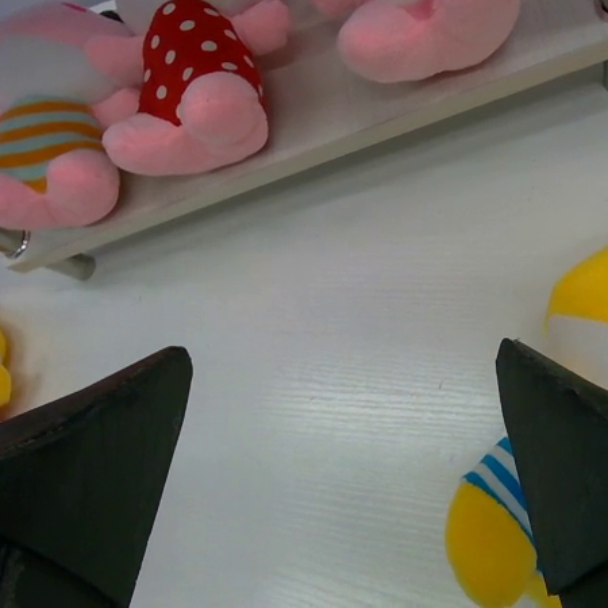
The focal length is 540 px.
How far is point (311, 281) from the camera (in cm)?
37.6
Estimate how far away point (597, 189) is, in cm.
31.1
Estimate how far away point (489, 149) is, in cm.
34.9
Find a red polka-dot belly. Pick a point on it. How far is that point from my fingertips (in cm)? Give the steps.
Where the fingertips would meet: at (341, 356), depth ≈ 14.9 cm
Red polka-dot belly: at (191, 41), depth ≈ 28.8 cm
Forward = object depth - fingertip depth = 28.8 - 14.9 = 13.9 cm
Right of the fingertips ≈ -8.7 cm
Down from the fingertips ≈ -15.3 cm
Distance = √(forward² + right² + down²) = √(13.9² + (-8.7)² + (-15.3)²) = 22.4 cm
